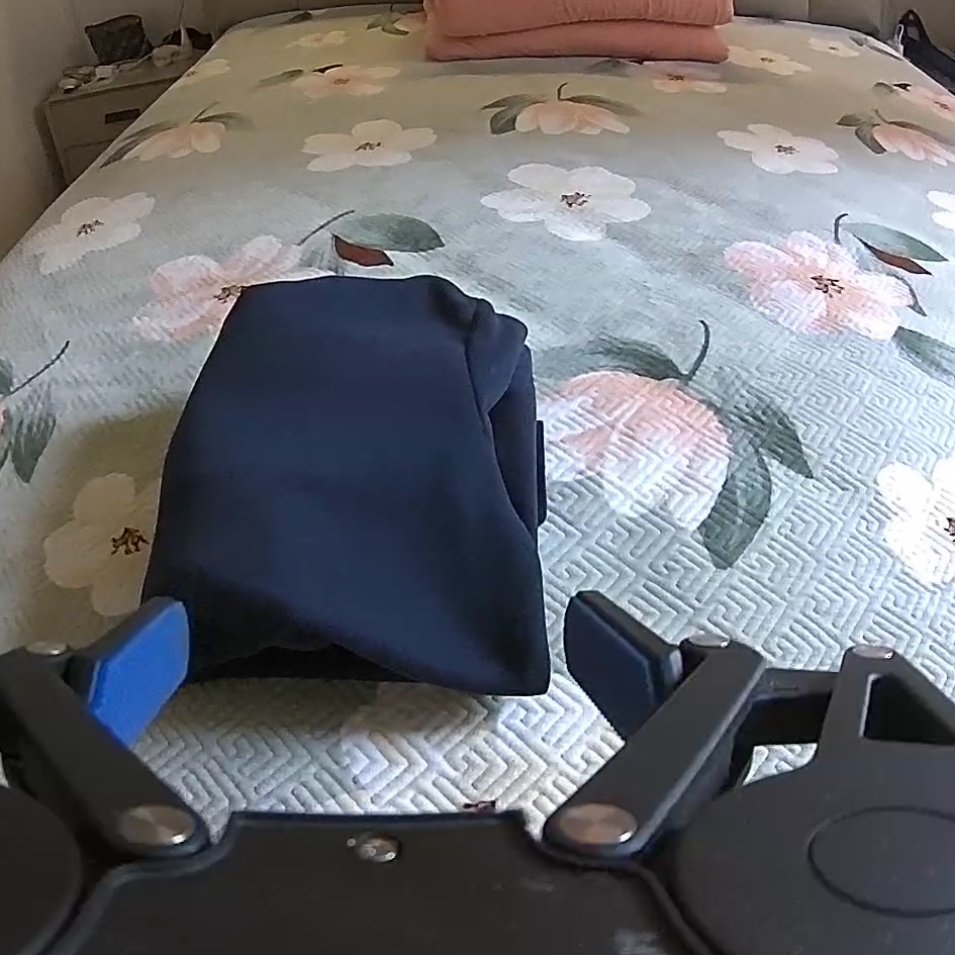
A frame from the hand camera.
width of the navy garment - 24.5 centimeters
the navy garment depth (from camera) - 43.9 centimeters
